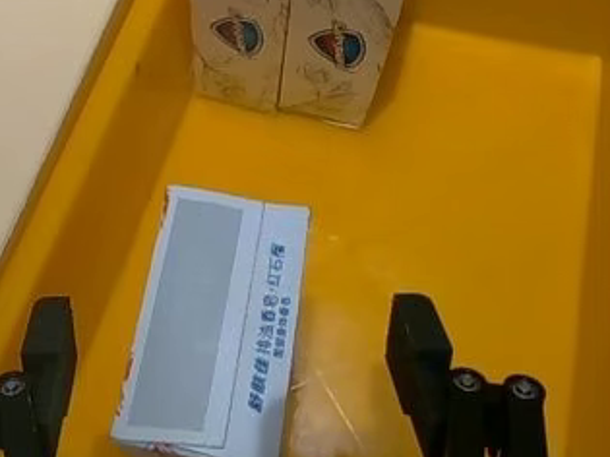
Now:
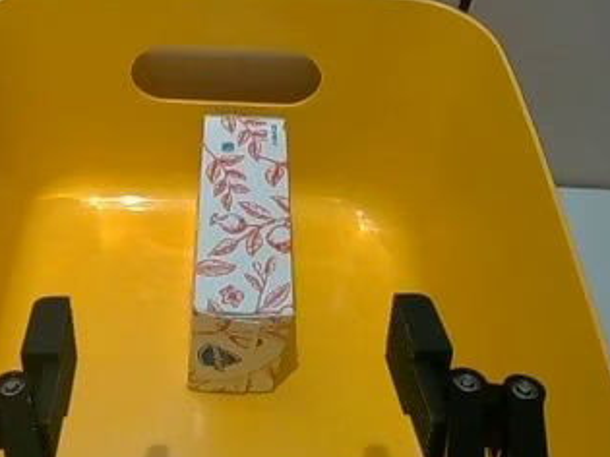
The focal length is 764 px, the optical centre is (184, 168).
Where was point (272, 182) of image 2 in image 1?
out of view
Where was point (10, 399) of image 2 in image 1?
on the gripper
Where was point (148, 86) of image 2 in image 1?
out of view
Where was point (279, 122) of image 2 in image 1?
out of view
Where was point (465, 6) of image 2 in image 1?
out of view
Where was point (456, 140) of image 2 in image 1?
out of view
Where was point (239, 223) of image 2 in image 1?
out of view
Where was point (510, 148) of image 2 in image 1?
out of view
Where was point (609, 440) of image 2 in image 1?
out of view
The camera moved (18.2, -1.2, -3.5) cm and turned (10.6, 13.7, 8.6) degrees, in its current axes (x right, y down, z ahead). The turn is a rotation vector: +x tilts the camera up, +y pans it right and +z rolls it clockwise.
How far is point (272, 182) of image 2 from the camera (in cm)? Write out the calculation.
In image 1: out of view, so can't triangulate
Estimated depth ≈ 30.4 cm
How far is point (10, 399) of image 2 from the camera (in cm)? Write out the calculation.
In image 1: it moves with the camera, so can't triangulate
Estimated depth ≈ 14.4 cm
